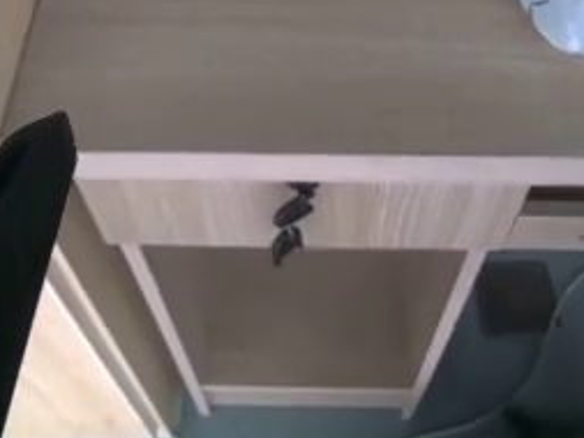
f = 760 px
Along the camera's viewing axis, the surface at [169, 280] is 0.72 meters out.
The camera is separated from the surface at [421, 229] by 0.53 meters.
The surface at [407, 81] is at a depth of 0.45 meters.
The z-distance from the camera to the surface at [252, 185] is 0.47 meters.
